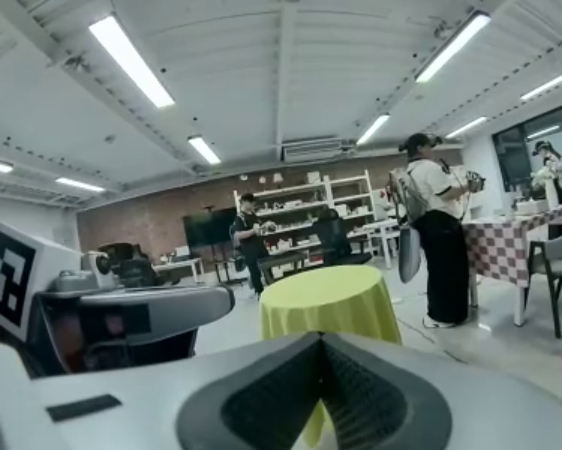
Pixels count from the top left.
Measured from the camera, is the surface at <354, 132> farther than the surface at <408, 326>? Yep
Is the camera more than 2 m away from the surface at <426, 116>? Yep
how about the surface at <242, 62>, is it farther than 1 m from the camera Yep
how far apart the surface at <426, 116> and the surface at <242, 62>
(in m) Around 4.00 m
